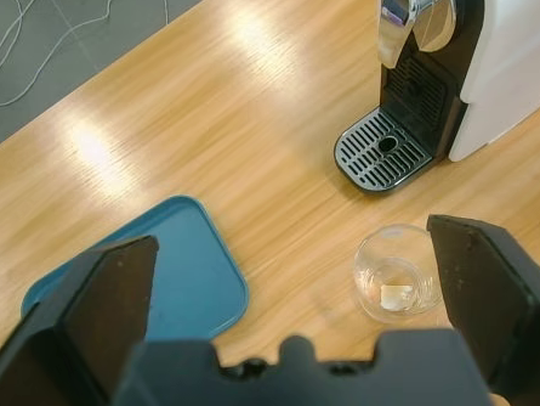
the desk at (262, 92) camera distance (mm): 478
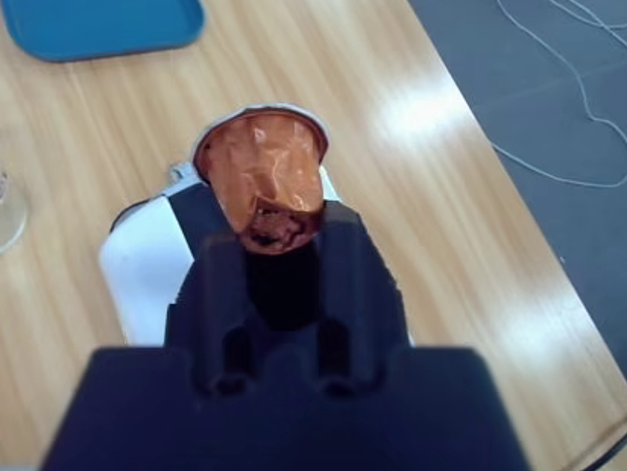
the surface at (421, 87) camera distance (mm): 511
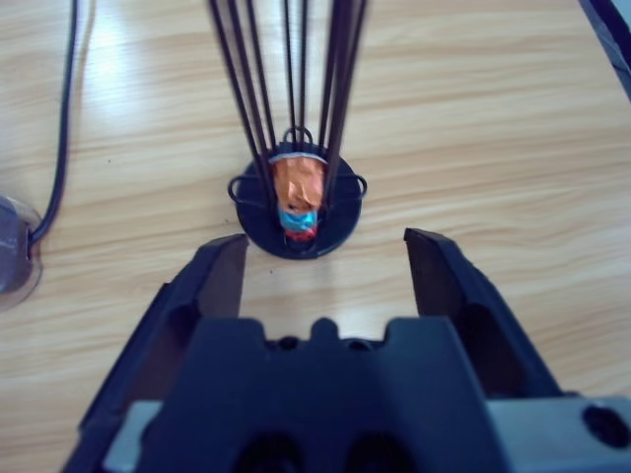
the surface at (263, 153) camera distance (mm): 154
